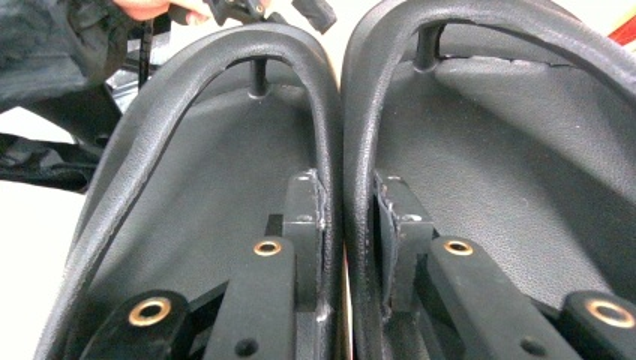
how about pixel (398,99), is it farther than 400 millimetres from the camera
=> no
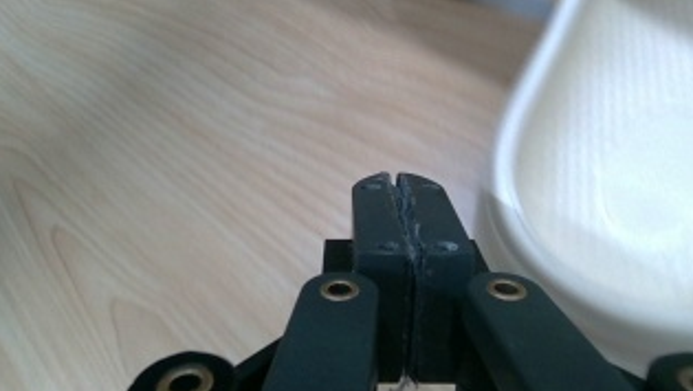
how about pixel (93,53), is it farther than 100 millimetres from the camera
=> yes
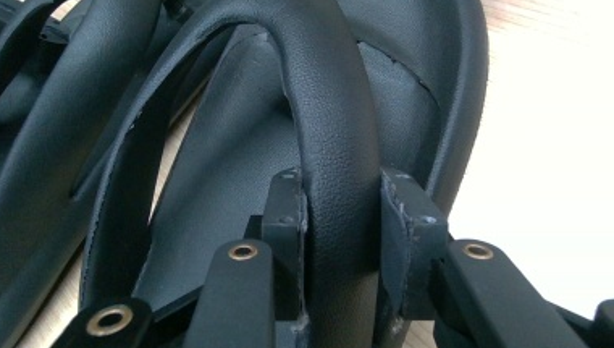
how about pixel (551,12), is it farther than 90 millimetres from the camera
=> yes
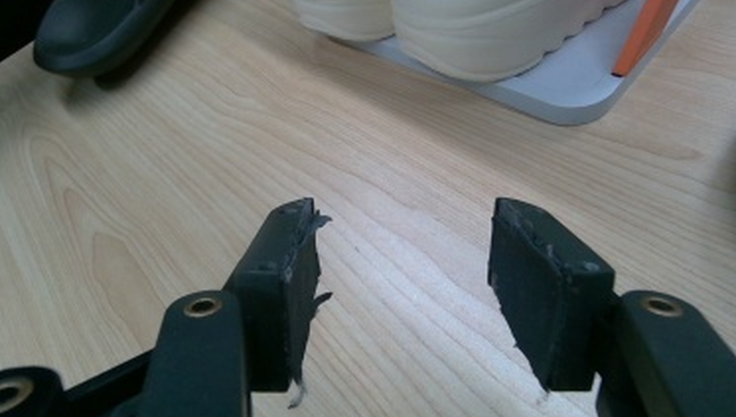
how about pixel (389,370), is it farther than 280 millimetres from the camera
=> no
